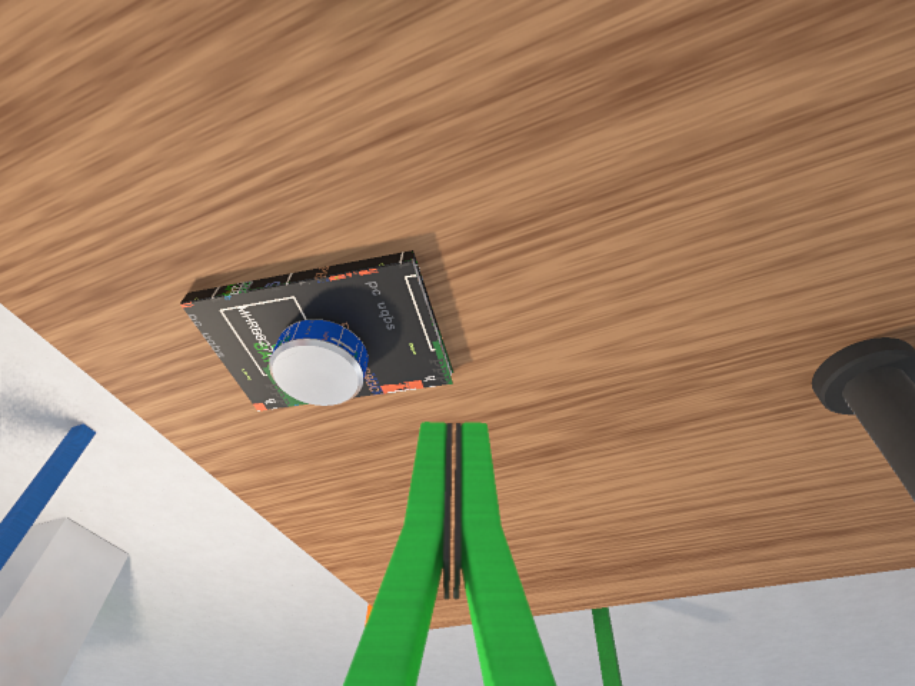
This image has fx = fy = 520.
**Question:** How far the fingers are from the book seen at <336, 296>?
**Answer:** 34.7 centimetres

**Question:** Work out how far left or right the can seen at <319, 362> is from the claw.
**Answer:** 12.2 centimetres left

**Question:** To center the gripper on the point at <73, 96>, go left or right?
**Answer:** left

**Question:** depth of the can seen at <319, 362>
**Answer:** 45.7 centimetres

